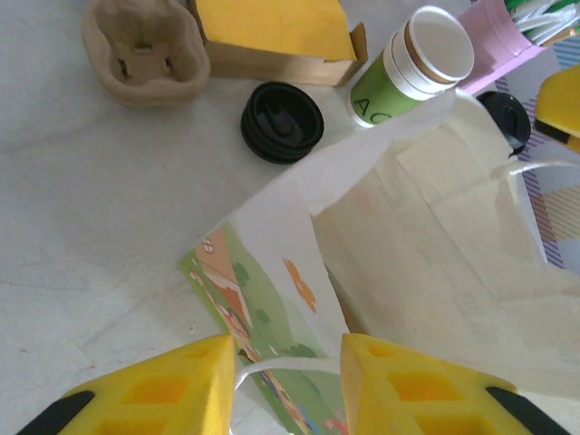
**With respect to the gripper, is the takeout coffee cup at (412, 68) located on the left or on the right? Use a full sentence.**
To grasp the takeout coffee cup at (412, 68), the jaws have to slide right.

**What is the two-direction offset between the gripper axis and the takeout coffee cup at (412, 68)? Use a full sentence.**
The sideways and vertical offset from the gripper's axis to the takeout coffee cup at (412, 68) is 13.4 cm right and 5.1 cm up.

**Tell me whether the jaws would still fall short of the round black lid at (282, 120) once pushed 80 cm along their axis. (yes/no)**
No.

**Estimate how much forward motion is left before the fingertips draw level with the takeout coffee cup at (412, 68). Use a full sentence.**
The takeout coffee cup at (412, 68) lies ahead of the gripper tips, along the gripper axis, by 33.4 cm.

